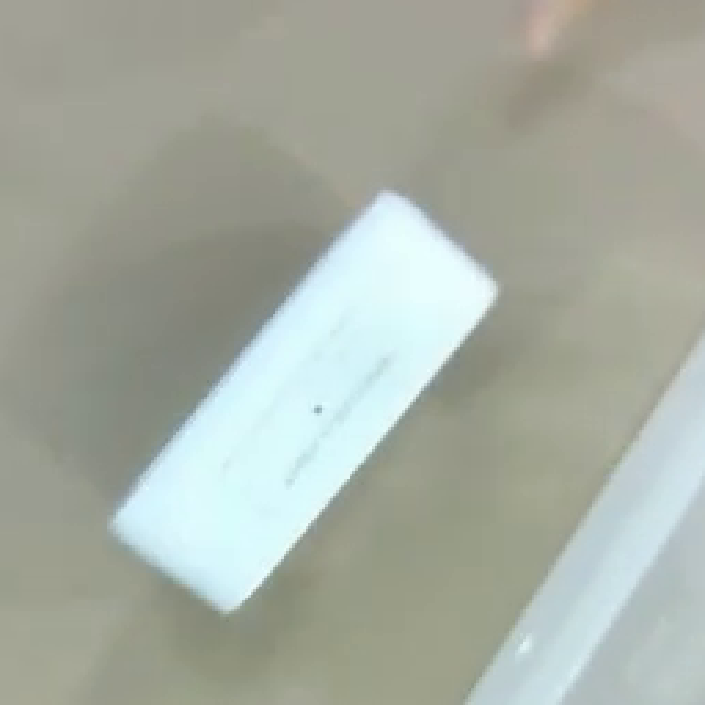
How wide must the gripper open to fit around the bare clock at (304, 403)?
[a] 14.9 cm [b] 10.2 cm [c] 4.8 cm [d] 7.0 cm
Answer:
c
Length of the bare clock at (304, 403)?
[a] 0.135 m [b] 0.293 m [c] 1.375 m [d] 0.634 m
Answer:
a
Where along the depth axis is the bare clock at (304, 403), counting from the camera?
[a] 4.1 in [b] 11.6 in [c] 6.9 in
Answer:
b
